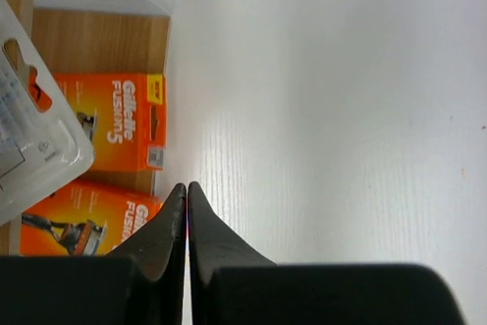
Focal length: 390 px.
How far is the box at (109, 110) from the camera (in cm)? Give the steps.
Actual span ≈ 9.9 cm
Opposite edges: (109, 74), (109, 170)
Span in the image = 170 − 74 = 96 px
Distance from the camera = focal length × actual span ÷ span in the image = 390 × 9.9 ÷ 96 = 40.2 cm
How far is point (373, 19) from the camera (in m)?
0.37
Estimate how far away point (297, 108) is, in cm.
39.2
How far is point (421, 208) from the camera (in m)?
0.38
